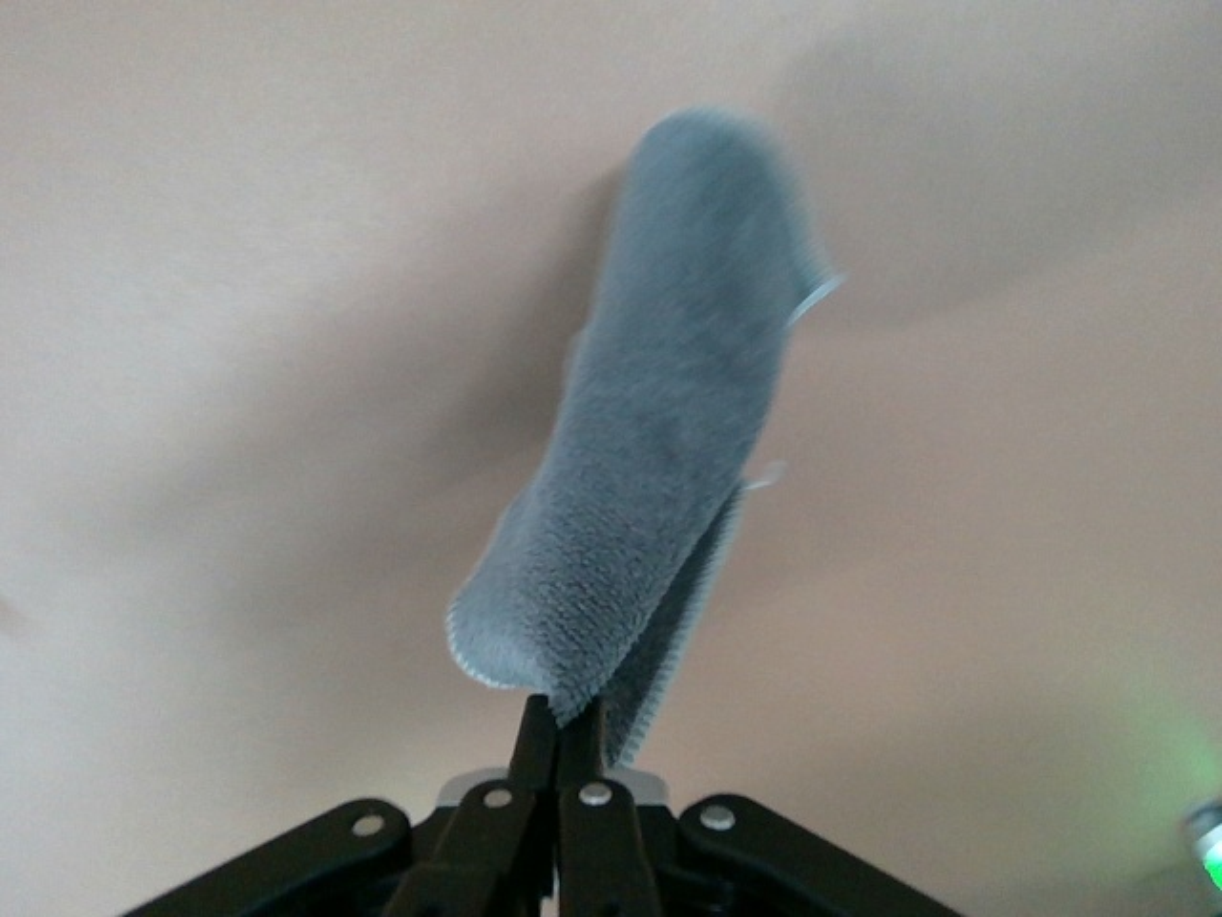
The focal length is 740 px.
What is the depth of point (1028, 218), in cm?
34.6
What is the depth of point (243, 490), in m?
0.470
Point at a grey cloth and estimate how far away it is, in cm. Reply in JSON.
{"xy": [579, 606], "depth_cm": 14.8}
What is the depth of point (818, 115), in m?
0.335
